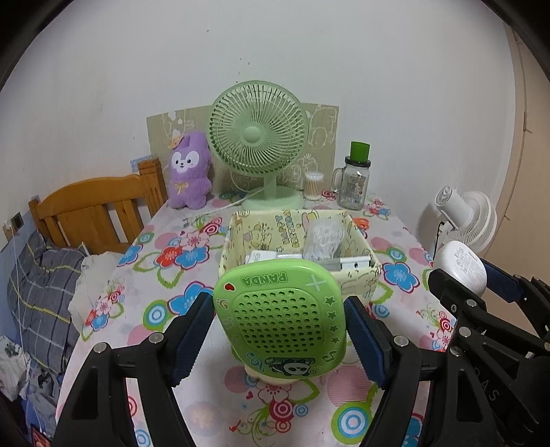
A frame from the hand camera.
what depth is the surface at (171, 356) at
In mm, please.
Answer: The depth of the surface at (171, 356) is 63mm.
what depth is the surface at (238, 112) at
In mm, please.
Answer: The depth of the surface at (238, 112) is 355mm.
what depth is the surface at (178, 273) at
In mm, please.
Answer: The depth of the surface at (178, 273) is 360mm.
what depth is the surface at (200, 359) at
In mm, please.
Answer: The depth of the surface at (200, 359) is 233mm.
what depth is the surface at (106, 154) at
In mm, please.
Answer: The depth of the surface at (106, 154) is 527mm.
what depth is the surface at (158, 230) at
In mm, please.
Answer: The depth of the surface at (158, 230) is 480mm.
